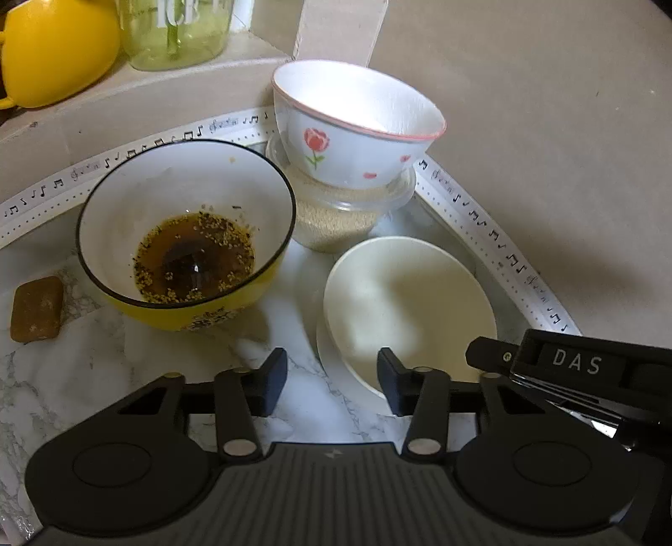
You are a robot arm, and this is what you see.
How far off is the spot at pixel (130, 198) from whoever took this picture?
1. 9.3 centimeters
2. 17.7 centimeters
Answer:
2
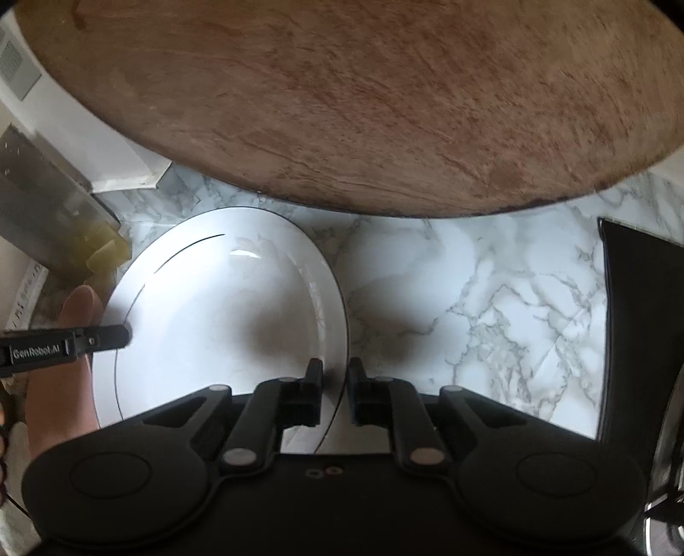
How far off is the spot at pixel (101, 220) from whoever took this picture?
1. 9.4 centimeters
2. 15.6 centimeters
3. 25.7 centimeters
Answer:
3
